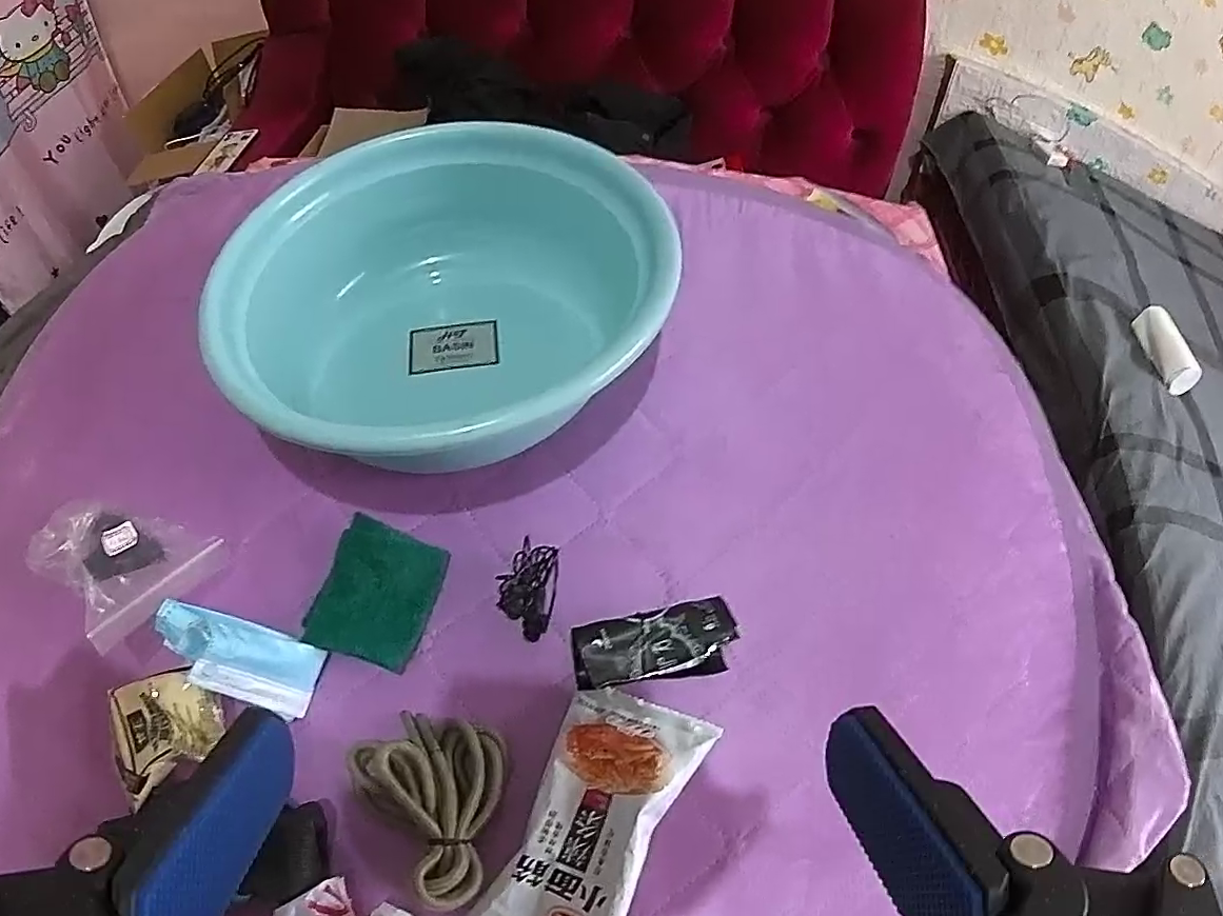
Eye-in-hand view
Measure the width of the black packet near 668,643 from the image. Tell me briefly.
Edge to edge, the black packet near 668,643 spans 3.1 centimetres.

